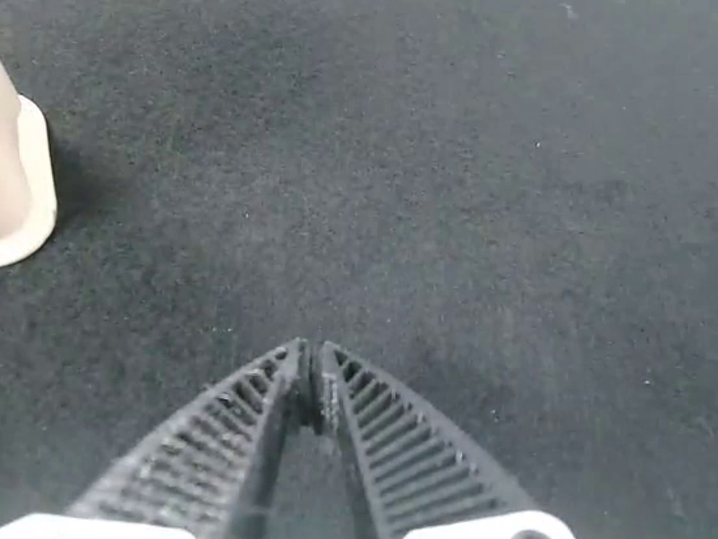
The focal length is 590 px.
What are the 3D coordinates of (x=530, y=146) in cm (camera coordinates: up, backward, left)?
(4.7, -22.6, -6.5)

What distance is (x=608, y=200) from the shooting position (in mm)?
220

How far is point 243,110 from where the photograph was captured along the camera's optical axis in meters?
0.222

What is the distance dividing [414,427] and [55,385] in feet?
0.382

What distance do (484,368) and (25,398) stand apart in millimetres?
135

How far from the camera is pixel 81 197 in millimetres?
199

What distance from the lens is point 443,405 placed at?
0.180 metres

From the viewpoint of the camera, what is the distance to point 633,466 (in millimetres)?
179

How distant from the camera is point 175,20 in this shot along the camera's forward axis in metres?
0.239

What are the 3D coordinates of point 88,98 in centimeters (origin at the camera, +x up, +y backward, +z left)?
(6.4, -21.8, 10.1)

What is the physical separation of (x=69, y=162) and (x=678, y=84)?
9.53 inches

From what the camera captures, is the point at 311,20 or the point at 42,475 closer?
the point at 42,475

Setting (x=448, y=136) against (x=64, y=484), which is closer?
(x=64, y=484)

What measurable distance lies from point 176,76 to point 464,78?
113 millimetres

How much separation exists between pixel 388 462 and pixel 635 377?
0.126m

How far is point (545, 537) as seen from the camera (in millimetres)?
79

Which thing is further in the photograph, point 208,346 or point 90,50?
point 90,50

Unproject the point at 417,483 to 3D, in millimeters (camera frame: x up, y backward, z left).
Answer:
(-32, -90, -9)

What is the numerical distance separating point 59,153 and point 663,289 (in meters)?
0.215

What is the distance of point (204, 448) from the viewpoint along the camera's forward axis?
3.79 inches

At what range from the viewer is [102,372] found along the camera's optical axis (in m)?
0.173
